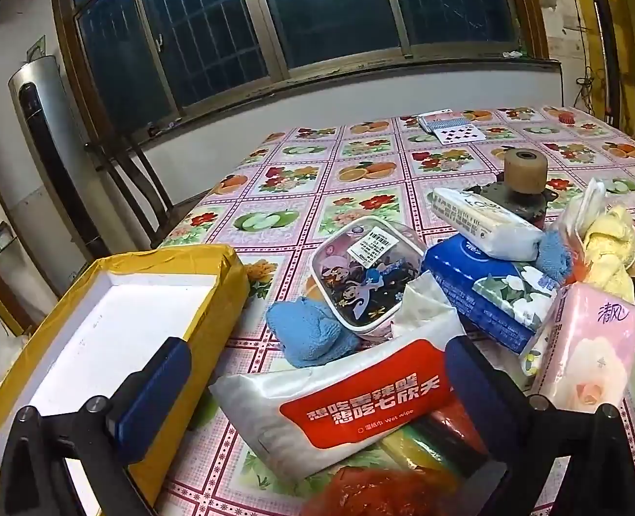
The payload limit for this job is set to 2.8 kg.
### What's the distance to the wet-wipe pack at 332,407 from the camera position?
That's 11.7 centimetres.

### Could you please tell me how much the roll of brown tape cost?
The photo can't show its price.

### What's the camera depth reading for the spot at pixel 197,71?
Estimated at 138.9 centimetres.

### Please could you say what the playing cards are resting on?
The playing cards are on the table with the patterned tablecloth.

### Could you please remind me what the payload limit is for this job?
It is 2.8 kg.

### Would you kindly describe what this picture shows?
A gripper's view of a table with a fruit-and-flower patterned cover, holding a yellow-edged box, tissue packs, a clear-lidded container, plastic packaging and other small items, with a barred window behind.

